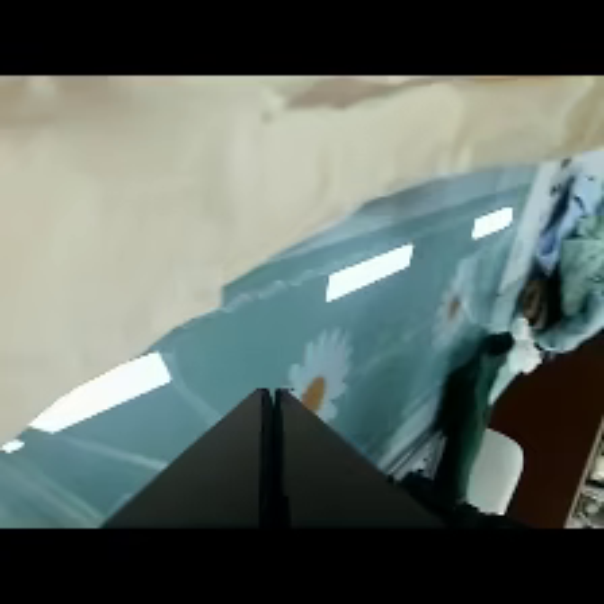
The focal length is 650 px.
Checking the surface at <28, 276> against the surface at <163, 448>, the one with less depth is the surface at <28, 276>.
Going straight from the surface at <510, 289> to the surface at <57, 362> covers 84.1 centimetres.
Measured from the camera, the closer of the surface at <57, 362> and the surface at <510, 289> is the surface at <57, 362>.
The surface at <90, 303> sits 28.0 centimetres from the camera.
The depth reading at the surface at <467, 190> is 64.3 centimetres.
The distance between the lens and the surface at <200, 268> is 33.5 centimetres.
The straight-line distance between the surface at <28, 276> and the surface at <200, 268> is 10.3 centimetres.
